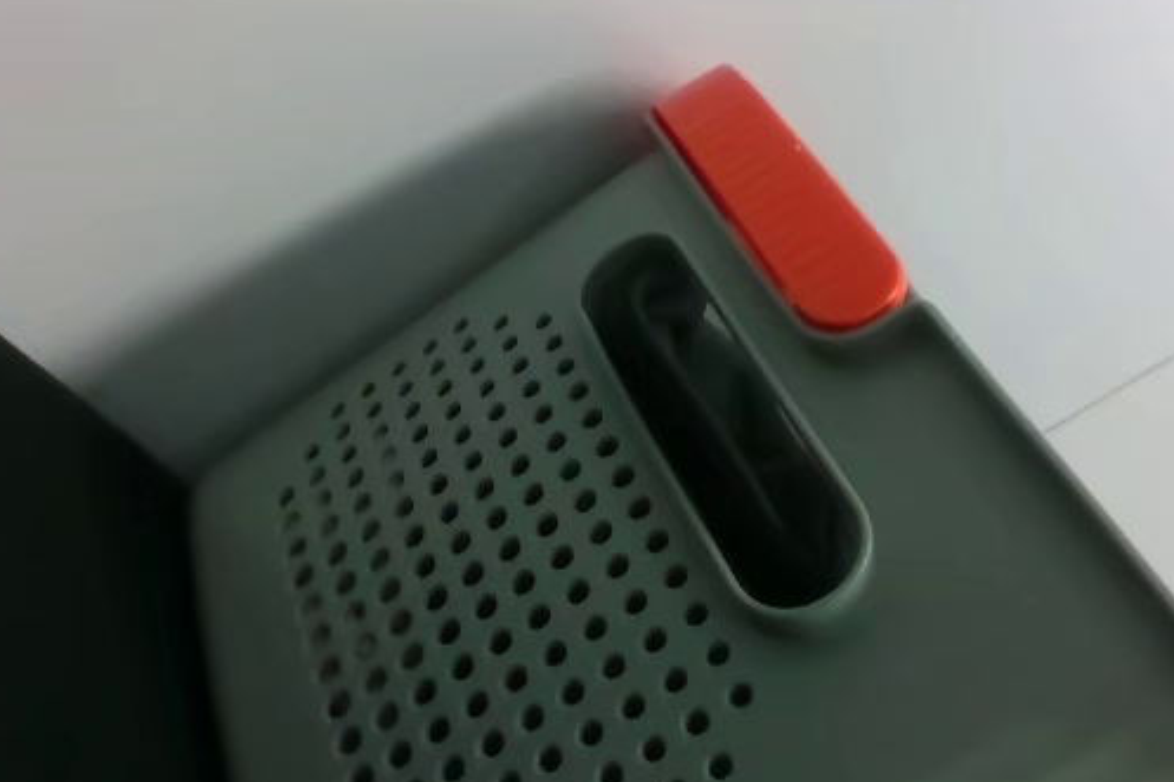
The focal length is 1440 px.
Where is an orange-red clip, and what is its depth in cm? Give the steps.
Pixel: (780, 194)
Endpoints: (741, 232), (825, 167)
Apparent size = √((825 − 741)² + (232 − 167)²) = 106 px
Real size ≈ 2.4 cm
Distance = focal length × real size ÷ apparent size = 1440 × 2.4 ÷ 106 = 32.6 cm
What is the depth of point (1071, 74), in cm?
44.6
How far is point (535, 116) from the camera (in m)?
0.393
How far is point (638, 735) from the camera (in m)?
0.283
